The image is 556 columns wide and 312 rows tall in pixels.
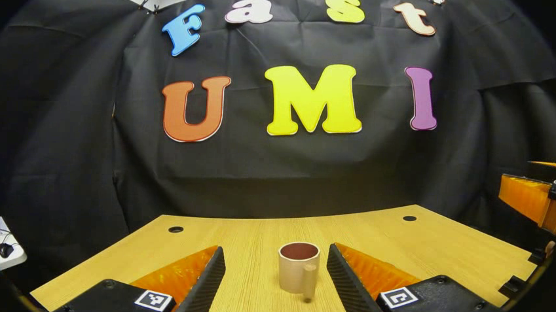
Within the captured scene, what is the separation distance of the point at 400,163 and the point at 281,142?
46.3 centimetres

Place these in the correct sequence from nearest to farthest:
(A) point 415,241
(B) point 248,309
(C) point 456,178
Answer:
1. (B) point 248,309
2. (A) point 415,241
3. (C) point 456,178

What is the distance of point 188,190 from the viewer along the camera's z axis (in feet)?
2.321

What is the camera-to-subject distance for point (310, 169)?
69.0cm

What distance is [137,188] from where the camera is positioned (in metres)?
0.696

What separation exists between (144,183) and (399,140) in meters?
0.999

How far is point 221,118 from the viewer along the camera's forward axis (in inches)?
28.12

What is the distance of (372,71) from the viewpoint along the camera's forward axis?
2.301 feet

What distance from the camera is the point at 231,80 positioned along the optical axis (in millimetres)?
721

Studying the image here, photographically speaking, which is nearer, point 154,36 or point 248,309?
point 248,309

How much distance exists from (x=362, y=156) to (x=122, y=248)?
0.825 meters

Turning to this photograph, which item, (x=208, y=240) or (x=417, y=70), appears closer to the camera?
(x=208, y=240)

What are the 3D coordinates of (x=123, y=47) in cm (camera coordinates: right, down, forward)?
(-74.2, -61.0, 66.7)

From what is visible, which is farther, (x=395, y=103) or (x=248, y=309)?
(x=395, y=103)

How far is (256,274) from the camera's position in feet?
1.214

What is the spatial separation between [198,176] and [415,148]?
2.729ft

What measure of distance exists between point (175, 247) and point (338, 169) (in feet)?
1.890

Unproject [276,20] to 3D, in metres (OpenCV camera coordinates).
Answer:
(-0.007, -0.668, 0.729)

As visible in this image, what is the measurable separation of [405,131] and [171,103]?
2.971ft

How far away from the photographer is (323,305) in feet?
0.862

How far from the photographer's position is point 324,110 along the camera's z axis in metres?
0.699

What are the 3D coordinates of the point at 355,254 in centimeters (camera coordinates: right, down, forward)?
(5.0, 7.1, 11.5)

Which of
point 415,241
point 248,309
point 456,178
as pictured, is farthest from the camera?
point 456,178
